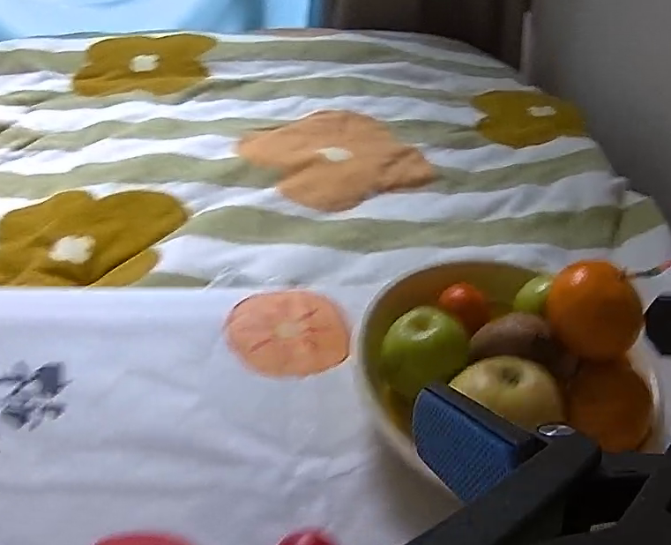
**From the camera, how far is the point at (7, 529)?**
About 28.9 cm from the camera.

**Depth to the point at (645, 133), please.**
Somewhere near 114.1 cm.

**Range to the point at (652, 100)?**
Its depth is about 110.5 cm.

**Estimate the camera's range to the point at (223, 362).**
It's 40.3 cm away.

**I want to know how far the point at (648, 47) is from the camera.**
About 108.4 cm.

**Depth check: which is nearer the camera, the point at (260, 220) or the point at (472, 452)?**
That's the point at (472, 452).

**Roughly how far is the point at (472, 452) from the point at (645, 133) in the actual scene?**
That's roughly 120.9 cm.

